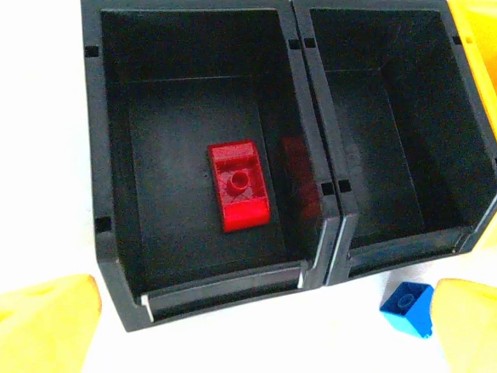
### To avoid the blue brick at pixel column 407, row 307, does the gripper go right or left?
left

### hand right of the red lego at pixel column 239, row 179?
yes

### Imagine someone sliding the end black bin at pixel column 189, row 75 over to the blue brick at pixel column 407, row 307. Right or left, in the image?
right

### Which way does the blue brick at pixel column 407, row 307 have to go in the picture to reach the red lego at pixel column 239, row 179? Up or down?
up

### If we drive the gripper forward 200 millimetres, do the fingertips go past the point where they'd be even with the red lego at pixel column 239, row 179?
yes

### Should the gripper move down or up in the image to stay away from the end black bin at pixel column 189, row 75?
down

